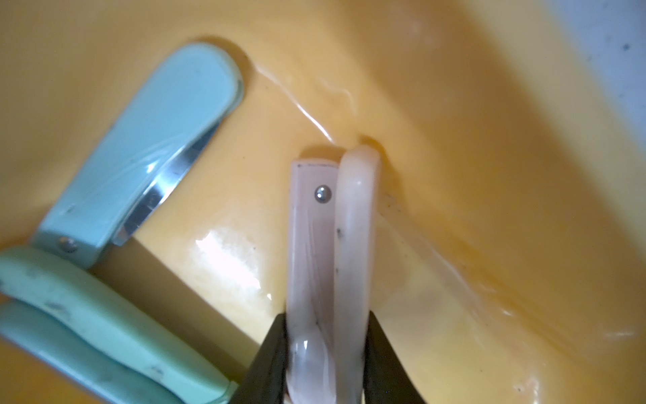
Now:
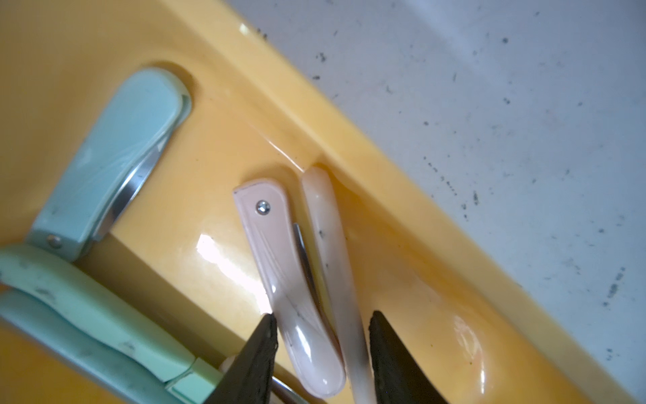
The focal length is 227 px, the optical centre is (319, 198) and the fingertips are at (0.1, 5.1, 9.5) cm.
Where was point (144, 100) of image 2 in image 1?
[192, 81]
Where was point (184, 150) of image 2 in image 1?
[230, 146]
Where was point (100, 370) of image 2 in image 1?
[121, 397]
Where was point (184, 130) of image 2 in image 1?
[231, 123]
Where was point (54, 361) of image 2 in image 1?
[66, 386]
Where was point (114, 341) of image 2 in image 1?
[139, 364]
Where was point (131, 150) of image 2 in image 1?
[170, 143]
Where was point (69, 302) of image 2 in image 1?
[87, 319]
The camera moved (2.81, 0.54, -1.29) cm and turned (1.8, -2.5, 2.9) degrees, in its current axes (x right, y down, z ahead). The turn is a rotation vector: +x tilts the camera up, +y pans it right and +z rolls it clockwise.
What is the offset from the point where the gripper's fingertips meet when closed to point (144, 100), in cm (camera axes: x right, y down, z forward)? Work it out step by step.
Match in image 1: (192, 81)
Lens distortion: small
Corrected for the turn = (192, 81) rotated by (-1.8, 2.5, -2.9) degrees = (201, 98)
Shift in x = 201 - 144 = 57 px
Pixels from centre = 201 - 319 = -118 px
Depth = (focal length × move right - pixels from centre × move ahead) / shift = (227 × 2.81 - (-118) × (-1.29)) / 57 = (637.87 - 152.22) / 57 = 485.65 / 57 = 8.5 cm
Right of the camera ≈ -6.6 cm
Down from the camera ≈ -3.5 cm
Offset = (right, down, depth) - fingertips = (-6.6, -3.5, 8.5) - (0.1, 5.1, 9.5) = (-6.7, -8.6, -1.0) cm
Is that point where the fingertips would close? no
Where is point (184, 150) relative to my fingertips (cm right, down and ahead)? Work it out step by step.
Match in image 1: (230, 146)
Lens distortion: small
Corrected for the turn = (230, 146) rotated by (-1.8, 2.5, -2.9) degrees = (239, 158)
Shift in x = 239 - 184 = 55 px
Pixels from centre = 239 - 319 = -80 px
Depth = (focal length × move right - pixels from centre × move ahead) / shift = (227 × 2.81 - (-80) × (-1.29)) / 55 = (637.87 - 103.2) / 55 = 534.67 / 55 = 9.7 cm
Right of the camera ≈ -5.8 cm
Down from the camera ≈ -1.9 cm
Offset = (right, down, depth) - fingertips = (-5.8, -1.9, 9.7) - (0.1, 5.1, 9.5) = (-5.9, -7.0, 0.2) cm
Is that point where the fingertips would close? no
